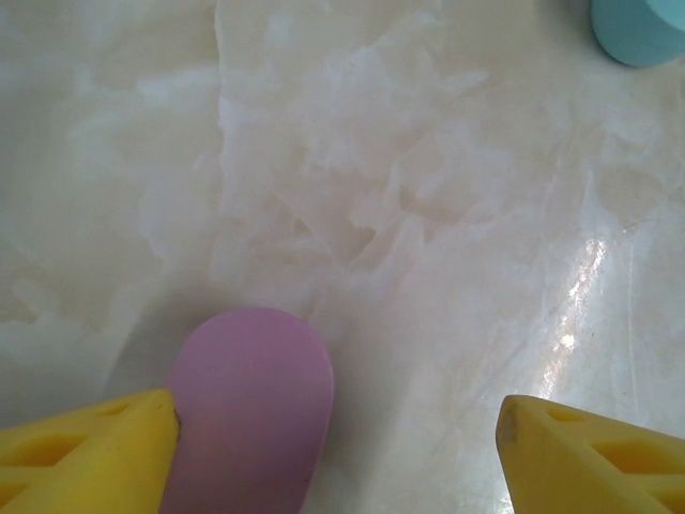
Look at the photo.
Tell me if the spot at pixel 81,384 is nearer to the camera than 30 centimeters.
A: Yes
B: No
A
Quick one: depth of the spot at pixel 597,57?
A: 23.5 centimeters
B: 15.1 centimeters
B
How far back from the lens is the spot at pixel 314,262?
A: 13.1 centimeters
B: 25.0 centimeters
A
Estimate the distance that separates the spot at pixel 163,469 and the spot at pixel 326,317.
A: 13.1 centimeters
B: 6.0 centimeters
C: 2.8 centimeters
B
